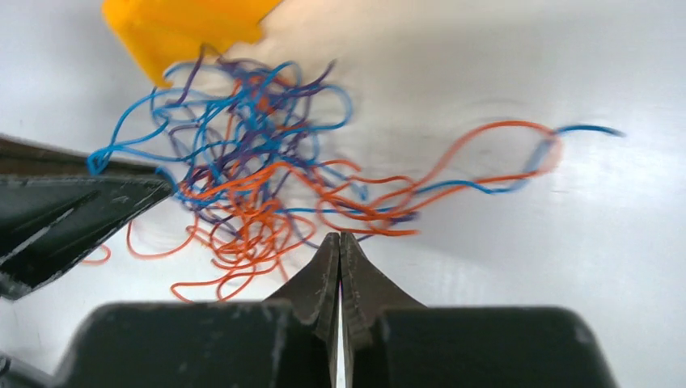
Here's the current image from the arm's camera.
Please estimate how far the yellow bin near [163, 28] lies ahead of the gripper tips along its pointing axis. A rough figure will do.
Something like 0.07 m.
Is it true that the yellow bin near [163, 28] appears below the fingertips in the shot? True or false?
False.
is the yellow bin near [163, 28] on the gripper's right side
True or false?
False
